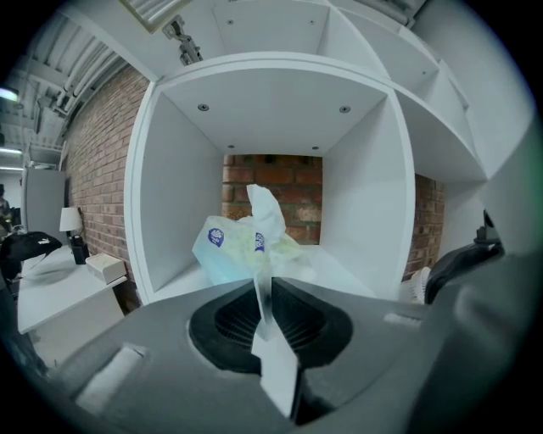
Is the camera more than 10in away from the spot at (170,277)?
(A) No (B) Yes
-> (A) No
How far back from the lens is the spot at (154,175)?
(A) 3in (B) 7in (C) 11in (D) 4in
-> (D) 4in
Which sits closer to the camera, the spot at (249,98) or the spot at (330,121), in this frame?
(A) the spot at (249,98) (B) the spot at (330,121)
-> (A) the spot at (249,98)
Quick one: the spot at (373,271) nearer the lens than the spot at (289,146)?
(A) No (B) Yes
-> (B) Yes
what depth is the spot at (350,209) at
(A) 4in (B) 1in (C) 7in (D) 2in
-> (C) 7in
